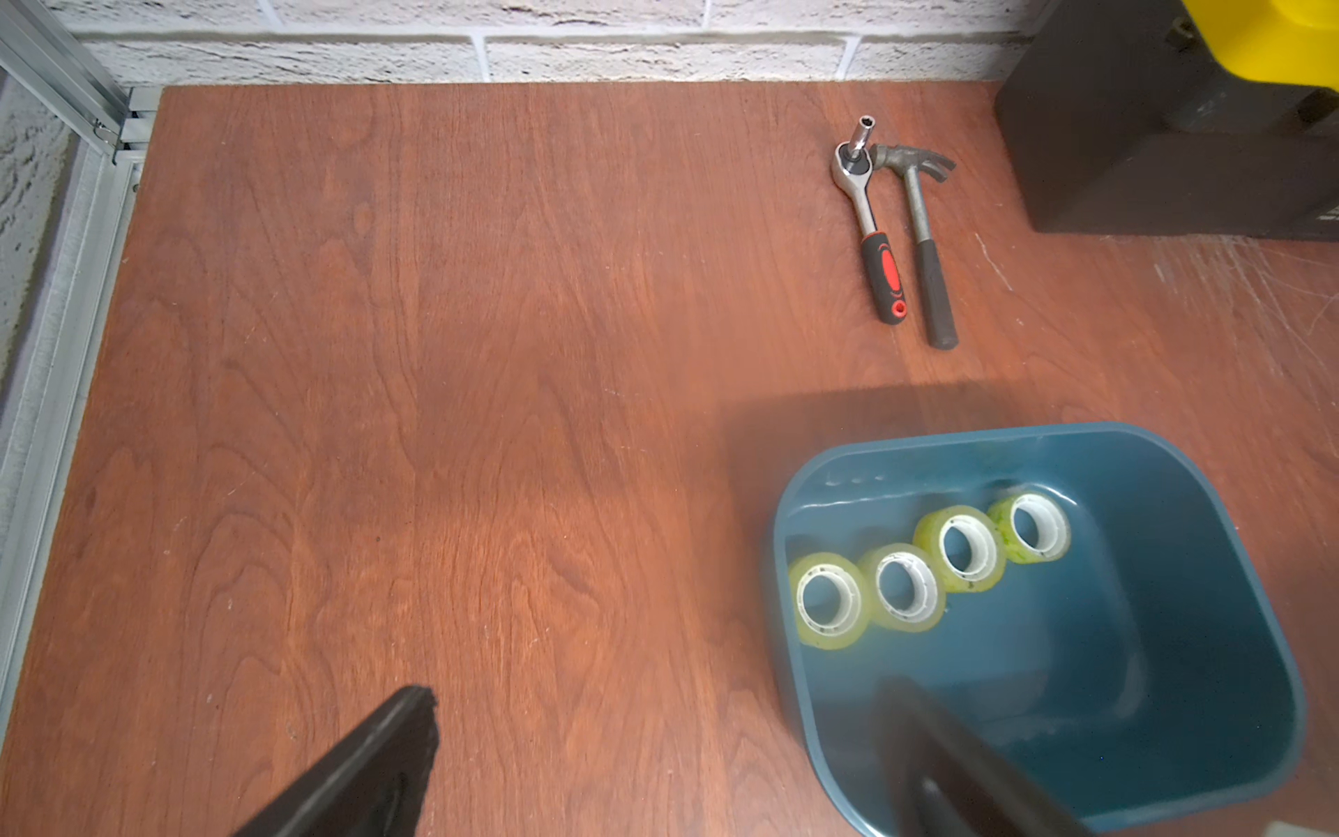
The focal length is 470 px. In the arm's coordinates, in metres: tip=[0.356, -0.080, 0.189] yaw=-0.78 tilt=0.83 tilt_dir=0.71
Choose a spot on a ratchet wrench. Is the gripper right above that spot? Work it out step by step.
Ratchet wrench: at (853, 167)
Going straight down, the gripper lands at: (634, 642)
Error right in the image ≈ 0.167 m
Error up in the image ≈ 0.324 m
Image right, in the arm's axes = (cos(yaw), sin(yaw)) = (cos(-0.78), sin(-0.78)) = (0.711, -0.703)
Image up, in the arm's axes = (-sin(yaw), cos(yaw)) = (0.703, 0.711)
Move = error right × image right + error up × image up = 0.167 × (0.711, -0.703) + 0.324 × (0.703, 0.711) = (0.347, 0.113) m
New position = tip + move = (0.356, -0.080) + (0.347, 0.113) = (0.703, 0.033) m
Distance to move = √(0.347² + 0.113²) = 0.365 m
Lined up (within 0.02 m)? 0.365 ≥ 0.02, so no
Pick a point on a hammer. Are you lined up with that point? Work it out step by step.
Hammer: at (909, 161)
Going straight down, the gripper lands at: (634, 642)
Error right in the image ≈ 0.214 m
Error up in the image ≈ 0.331 m
Image right, in the arm's axes = (cos(yaw), sin(yaw)) = (cos(-0.78), sin(-0.78)) = (0.711, -0.703)
Image up, in the arm's axes = (-sin(yaw), cos(yaw)) = (0.703, 0.711)
Move = error right × image right + error up × image up = 0.214 × (0.711, -0.703) + 0.331 × (0.703, 0.711) = (0.385, 0.085) m
New position = tip + move = (0.356, -0.080) + (0.385, 0.085) = (0.741, 0.005) m
Distance to move = √(0.385² + 0.085²) = 0.394 m
Lined up (within 0.02 m)? 0.394 ≥ 0.02, so no
